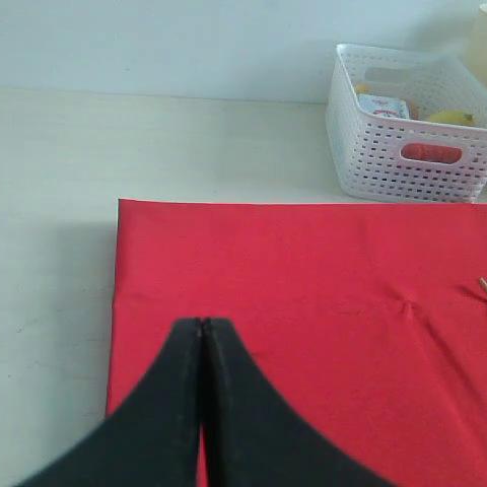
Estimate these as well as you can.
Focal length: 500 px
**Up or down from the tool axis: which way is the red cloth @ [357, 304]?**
down

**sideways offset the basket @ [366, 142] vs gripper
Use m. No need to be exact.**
0.15 meters right

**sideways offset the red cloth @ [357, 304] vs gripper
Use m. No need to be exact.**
0.11 meters right

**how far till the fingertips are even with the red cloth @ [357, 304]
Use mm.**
213 millimeters

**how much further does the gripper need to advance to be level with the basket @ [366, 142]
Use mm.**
352 millimeters

